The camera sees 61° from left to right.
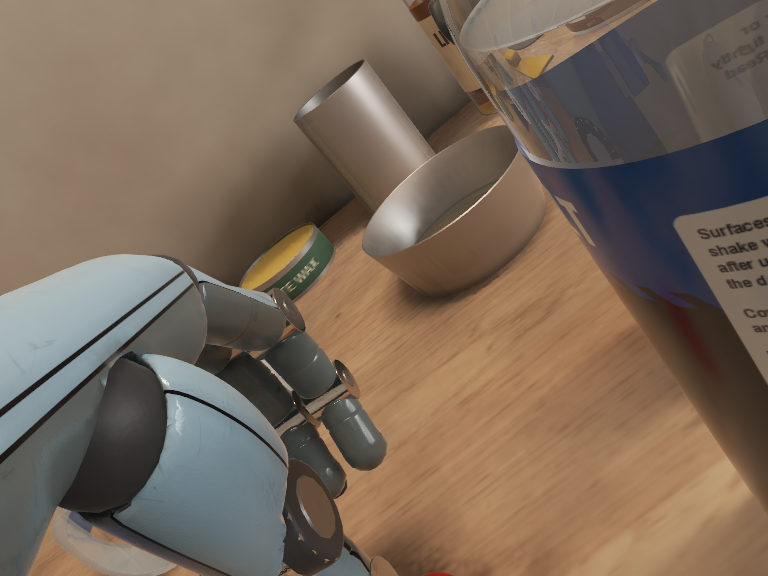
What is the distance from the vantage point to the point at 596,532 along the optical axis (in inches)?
8.29

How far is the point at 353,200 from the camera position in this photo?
2.203 feet

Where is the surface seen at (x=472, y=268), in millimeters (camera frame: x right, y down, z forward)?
(51, -11, 370)

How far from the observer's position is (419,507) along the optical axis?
27.2cm

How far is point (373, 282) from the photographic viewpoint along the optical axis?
0.48 m

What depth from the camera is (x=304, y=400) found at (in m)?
0.22

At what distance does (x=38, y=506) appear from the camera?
0.242ft

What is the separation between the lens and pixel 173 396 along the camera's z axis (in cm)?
10.5

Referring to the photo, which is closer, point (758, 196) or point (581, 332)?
point (758, 196)

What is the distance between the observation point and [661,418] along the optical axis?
22.7 cm

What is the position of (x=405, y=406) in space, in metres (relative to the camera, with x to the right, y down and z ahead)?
(0.011, 0.061, 0.334)

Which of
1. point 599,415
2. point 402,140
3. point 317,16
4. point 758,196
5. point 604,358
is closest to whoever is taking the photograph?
point 758,196

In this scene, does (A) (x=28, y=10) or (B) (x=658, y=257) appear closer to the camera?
(B) (x=658, y=257)

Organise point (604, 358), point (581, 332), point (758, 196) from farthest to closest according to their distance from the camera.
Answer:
point (581, 332) → point (604, 358) → point (758, 196)

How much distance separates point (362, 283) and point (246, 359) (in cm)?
27.6

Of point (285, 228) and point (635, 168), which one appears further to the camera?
point (285, 228)

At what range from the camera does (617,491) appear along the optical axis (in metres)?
0.22

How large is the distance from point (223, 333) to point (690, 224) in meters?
0.12

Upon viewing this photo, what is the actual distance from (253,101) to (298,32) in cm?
7.8

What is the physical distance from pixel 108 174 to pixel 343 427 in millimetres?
512

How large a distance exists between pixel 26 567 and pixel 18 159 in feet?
2.10

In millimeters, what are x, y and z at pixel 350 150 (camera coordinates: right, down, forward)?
(-28, -114, 538)

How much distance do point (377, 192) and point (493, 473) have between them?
0.34m
